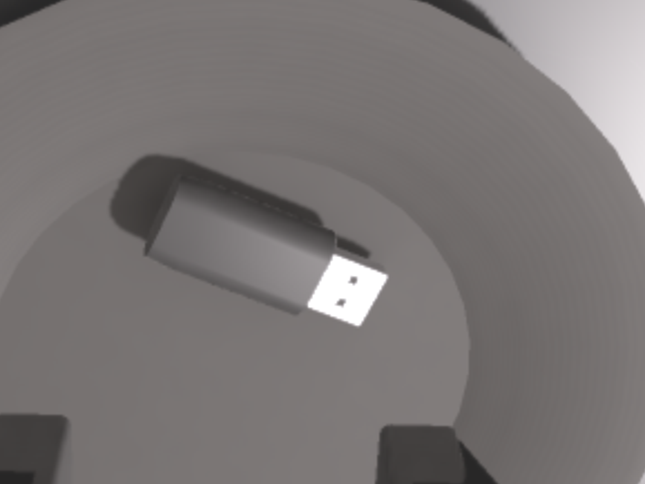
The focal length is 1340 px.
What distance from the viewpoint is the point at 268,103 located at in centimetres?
23.8

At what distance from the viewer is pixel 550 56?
0.821 ft

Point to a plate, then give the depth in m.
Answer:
[208, 382], 0.269 m

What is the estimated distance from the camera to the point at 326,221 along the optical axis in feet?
0.839

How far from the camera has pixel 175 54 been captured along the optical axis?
0.750ft

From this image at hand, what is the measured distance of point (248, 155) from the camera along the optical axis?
0.248m

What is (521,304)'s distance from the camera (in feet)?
0.863

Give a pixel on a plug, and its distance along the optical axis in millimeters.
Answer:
[260, 253], 246 millimeters
